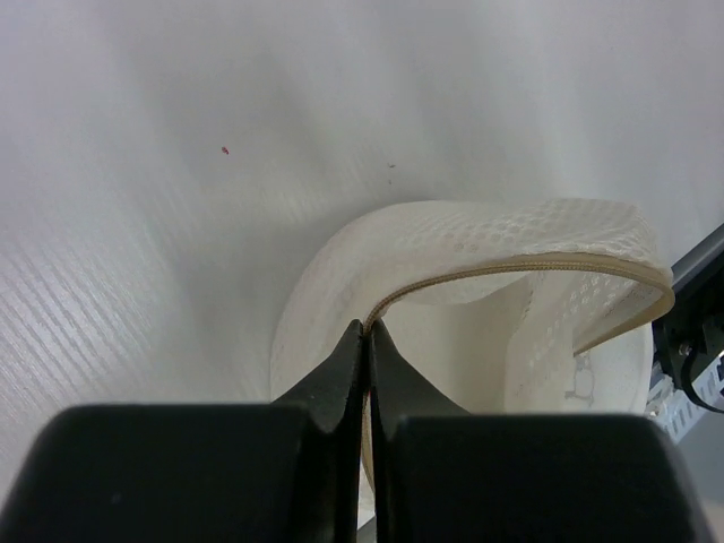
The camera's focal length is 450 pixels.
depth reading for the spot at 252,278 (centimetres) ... 20
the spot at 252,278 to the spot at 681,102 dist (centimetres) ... 34
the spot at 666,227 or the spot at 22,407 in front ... spot at 22,407
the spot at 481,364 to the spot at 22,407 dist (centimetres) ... 22
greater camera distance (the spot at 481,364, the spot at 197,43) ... spot at 481,364
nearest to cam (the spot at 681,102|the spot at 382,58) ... spot at 382,58
